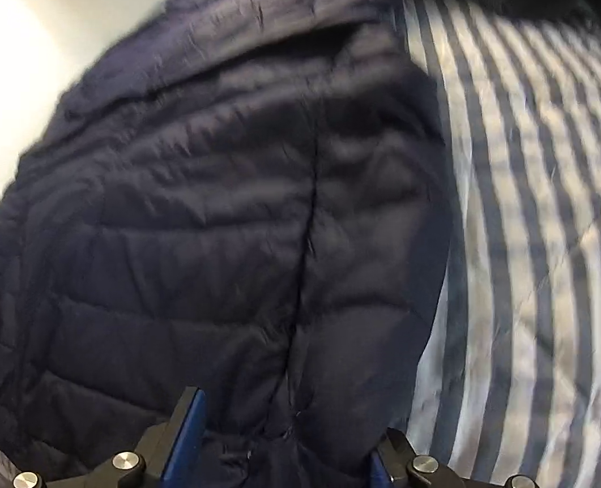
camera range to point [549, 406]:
4 in
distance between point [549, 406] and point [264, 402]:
5 in
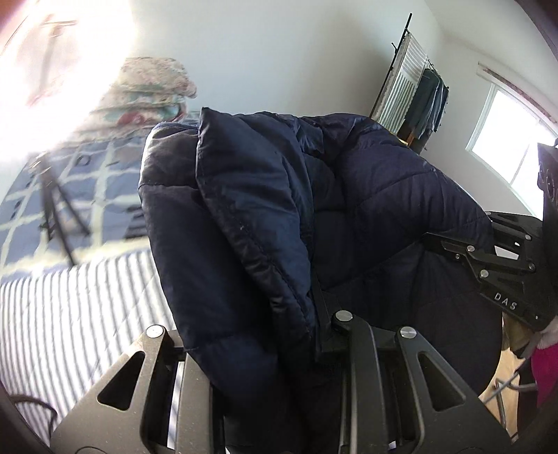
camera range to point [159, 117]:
27 in
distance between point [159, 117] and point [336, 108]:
62 in
